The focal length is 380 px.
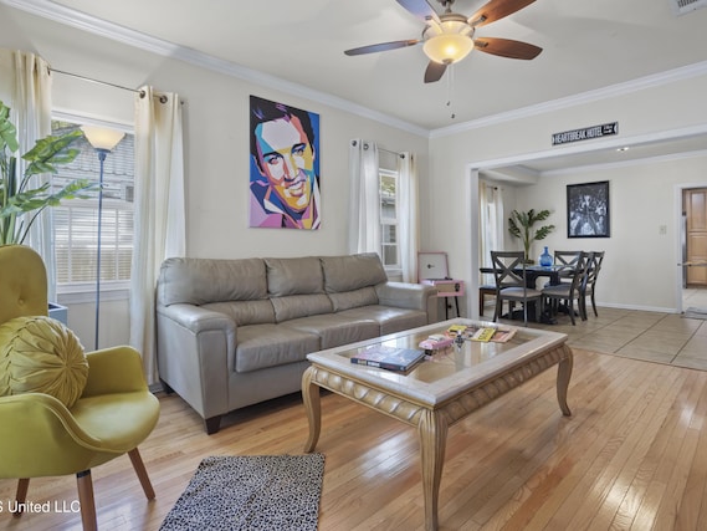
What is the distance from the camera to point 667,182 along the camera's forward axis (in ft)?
18.9

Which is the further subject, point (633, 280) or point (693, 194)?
point (693, 194)

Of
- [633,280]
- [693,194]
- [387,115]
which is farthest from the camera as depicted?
[693,194]

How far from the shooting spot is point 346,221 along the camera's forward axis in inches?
166

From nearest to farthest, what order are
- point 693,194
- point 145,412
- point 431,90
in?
point 145,412 < point 431,90 < point 693,194

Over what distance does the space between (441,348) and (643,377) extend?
211cm

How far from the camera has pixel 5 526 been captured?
153cm

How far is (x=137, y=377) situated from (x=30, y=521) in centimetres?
64

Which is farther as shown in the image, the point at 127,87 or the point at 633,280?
the point at 633,280

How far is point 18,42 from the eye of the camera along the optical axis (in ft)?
8.02

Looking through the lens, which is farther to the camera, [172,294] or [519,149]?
[519,149]

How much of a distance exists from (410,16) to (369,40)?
42 centimetres

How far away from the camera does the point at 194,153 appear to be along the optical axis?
10.3ft

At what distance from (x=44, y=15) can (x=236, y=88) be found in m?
1.29

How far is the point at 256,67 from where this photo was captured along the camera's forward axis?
3359 millimetres

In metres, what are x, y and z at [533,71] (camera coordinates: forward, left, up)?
(3.32, -1.61, 1.73)

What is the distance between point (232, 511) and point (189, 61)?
3.16 meters

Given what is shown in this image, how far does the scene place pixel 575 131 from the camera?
12.7 feet

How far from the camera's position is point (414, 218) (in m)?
4.79

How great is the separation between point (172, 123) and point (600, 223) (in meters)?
6.69

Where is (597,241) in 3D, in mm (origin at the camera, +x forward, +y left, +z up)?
(6546, -4312, 419)

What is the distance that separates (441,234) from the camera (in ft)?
16.9

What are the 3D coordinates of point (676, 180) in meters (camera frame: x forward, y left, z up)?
(5.67, -5.00, 1.31)
